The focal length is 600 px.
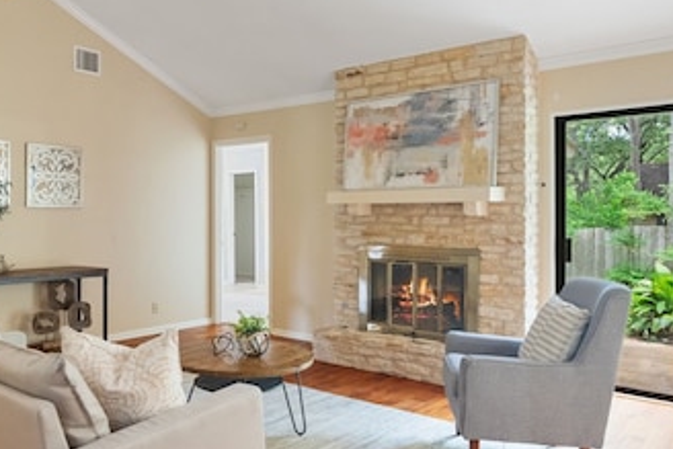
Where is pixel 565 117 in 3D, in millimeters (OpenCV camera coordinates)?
(1750, -847, 5105)

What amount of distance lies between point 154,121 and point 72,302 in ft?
6.98

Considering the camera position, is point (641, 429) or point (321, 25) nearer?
point (641, 429)

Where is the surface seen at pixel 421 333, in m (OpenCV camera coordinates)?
(0.69, 0.93, 5.37)

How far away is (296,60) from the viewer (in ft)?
18.6

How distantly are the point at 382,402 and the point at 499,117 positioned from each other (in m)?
2.36

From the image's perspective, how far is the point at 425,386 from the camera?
4.89 m

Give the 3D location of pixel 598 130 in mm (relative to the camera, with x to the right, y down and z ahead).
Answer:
(1939, -726, 4982)

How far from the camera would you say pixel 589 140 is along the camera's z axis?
16.5 ft

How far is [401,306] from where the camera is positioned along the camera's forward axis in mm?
5499

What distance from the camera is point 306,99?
621 cm

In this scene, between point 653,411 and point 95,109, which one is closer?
point 653,411

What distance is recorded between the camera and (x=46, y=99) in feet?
17.0

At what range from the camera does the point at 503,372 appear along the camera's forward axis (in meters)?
3.14

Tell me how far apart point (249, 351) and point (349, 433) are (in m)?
0.82

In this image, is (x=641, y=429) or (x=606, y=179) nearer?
(x=641, y=429)

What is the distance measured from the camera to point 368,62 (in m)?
5.51

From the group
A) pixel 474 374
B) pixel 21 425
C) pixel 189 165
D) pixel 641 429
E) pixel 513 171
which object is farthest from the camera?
pixel 189 165

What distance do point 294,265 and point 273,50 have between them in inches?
87.1

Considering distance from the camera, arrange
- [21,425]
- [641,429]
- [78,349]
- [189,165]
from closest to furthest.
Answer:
[21,425] → [78,349] → [641,429] → [189,165]

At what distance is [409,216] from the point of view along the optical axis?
17.8 feet

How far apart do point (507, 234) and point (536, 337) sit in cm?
163

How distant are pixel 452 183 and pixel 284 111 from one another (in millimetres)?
2158
